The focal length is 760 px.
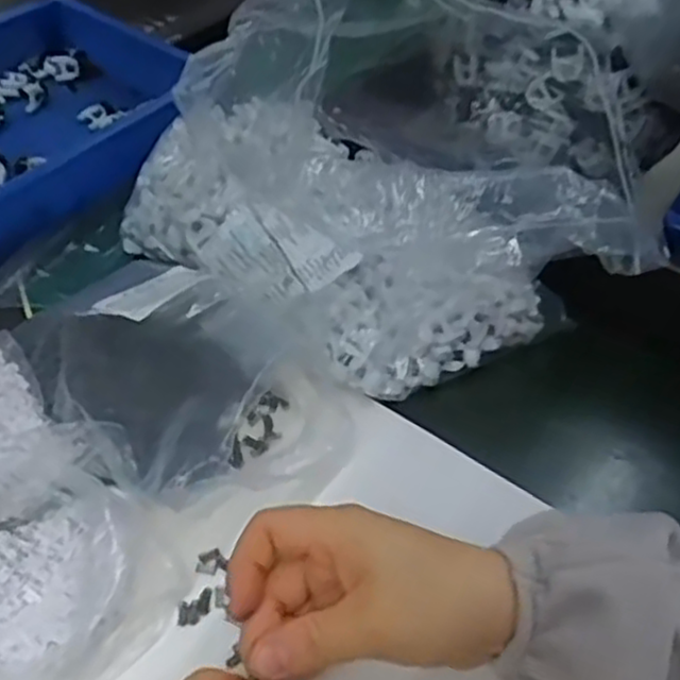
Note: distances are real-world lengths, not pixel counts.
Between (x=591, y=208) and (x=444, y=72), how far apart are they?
9.05 inches

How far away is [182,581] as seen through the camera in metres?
0.40

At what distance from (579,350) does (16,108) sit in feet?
1.70

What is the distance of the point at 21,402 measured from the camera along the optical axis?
43.0 centimetres

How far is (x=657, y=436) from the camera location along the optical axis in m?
0.52

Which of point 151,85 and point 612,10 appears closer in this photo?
point 612,10

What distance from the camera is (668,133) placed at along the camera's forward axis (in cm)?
54.2

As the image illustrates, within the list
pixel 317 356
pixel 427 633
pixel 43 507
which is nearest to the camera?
pixel 427 633

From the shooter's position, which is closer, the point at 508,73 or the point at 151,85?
the point at 508,73

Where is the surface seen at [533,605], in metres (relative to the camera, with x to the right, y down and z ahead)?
(0.078, 0.107, 0.305)

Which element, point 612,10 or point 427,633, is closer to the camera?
point 427,633

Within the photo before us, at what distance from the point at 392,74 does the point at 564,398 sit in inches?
10.84

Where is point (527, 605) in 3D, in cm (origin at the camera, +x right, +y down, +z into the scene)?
(7.6, 10.8, 30.6)

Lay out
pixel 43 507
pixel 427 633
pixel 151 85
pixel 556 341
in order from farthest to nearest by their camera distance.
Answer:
pixel 151 85
pixel 556 341
pixel 43 507
pixel 427 633

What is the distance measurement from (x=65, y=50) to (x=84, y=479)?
1.649ft

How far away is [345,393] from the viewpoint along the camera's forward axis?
47.4 cm

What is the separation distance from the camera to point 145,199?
54.0 centimetres

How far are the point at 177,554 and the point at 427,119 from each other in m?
0.35

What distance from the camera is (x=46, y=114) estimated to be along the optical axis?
672 millimetres

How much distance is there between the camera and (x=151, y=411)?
43.1 centimetres

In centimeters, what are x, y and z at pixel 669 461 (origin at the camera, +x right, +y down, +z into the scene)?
(22.6, 8.3, 52.0)

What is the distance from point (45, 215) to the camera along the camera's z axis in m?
0.58

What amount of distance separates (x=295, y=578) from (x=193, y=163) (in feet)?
1.03
